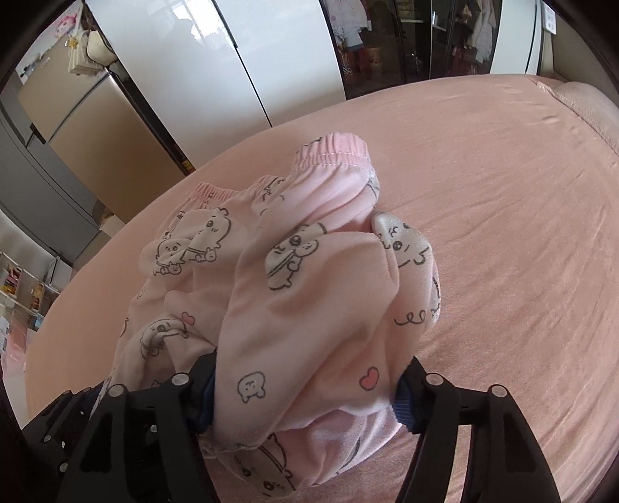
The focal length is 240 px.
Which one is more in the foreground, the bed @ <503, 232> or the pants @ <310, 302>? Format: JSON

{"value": "pants"}

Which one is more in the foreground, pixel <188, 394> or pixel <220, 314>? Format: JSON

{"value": "pixel <188, 394>"}

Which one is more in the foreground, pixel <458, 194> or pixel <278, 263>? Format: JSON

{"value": "pixel <278, 263>"}

